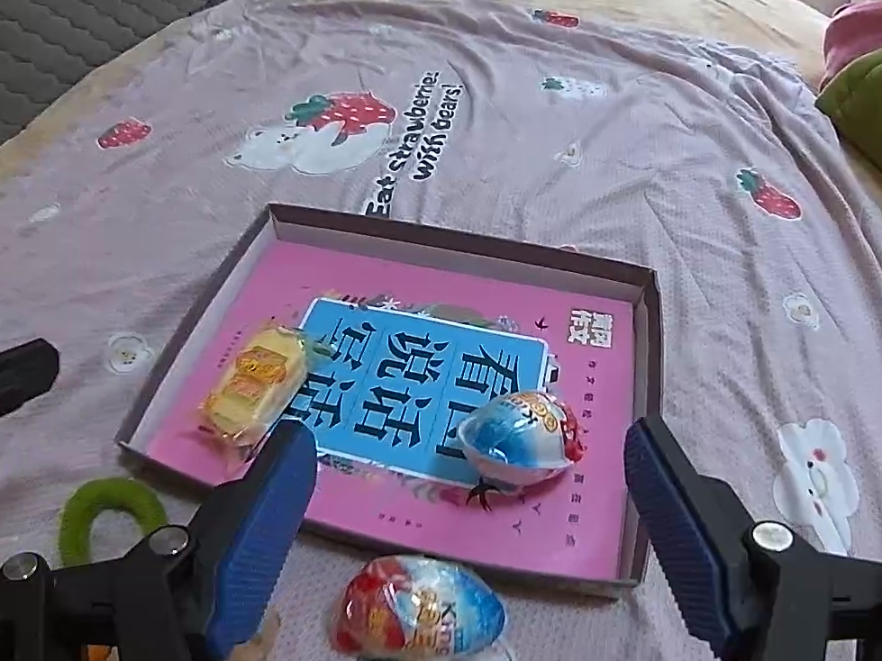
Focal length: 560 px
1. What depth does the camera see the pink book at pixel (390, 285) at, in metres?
0.399
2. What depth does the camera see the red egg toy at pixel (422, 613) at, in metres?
0.201
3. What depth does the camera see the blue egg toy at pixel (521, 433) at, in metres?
0.261
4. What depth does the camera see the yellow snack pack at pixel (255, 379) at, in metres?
0.307
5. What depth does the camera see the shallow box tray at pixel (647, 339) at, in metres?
0.356
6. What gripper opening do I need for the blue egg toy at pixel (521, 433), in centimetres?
6.0
